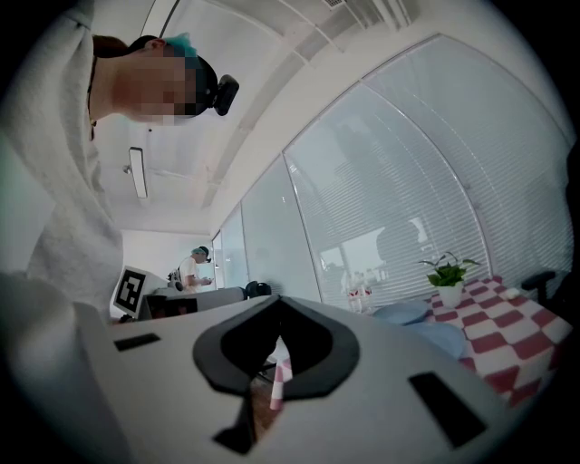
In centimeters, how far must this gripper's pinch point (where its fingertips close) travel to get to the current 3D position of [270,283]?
142.7

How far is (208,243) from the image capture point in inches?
133.01

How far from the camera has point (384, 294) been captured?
652mm

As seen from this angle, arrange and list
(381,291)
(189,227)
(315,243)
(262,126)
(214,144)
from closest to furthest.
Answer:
1. (381,291)
2. (315,243)
3. (262,126)
4. (214,144)
5. (189,227)

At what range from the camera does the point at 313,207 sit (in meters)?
1.081

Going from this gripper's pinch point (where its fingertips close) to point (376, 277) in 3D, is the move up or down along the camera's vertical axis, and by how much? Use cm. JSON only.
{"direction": "down", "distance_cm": 22.3}

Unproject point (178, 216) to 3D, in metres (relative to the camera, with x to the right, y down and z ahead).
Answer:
(-2.688, -0.402, 3.045)

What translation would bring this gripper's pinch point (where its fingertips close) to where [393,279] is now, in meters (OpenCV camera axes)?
(0.635, 0.219, 0.520)

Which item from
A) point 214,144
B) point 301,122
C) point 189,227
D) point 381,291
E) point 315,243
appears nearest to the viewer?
point 381,291

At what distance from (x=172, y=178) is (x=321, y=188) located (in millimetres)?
3001

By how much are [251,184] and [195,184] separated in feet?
5.857

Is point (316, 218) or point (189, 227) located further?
point (189, 227)

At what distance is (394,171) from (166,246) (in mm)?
4034

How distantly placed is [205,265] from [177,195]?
1.860 metres

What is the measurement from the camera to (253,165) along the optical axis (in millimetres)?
1857

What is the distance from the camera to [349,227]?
856mm

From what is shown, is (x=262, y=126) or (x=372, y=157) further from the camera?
(x=262, y=126)

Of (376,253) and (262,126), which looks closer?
(376,253)

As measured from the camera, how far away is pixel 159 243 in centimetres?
257.7

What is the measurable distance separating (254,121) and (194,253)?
222.6 cm

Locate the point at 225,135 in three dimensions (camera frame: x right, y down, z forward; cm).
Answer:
(-97.1, -162.6, 193.4)

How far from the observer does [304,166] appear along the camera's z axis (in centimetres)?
117.0

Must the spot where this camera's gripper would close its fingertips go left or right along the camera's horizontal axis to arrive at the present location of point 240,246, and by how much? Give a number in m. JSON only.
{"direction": "left", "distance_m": 0.633}

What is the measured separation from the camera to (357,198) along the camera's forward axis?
819mm

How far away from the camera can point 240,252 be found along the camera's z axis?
201.2 cm

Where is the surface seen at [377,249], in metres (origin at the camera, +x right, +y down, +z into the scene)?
(0.563, 0.108, 0.715)

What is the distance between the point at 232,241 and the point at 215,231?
3.716ft
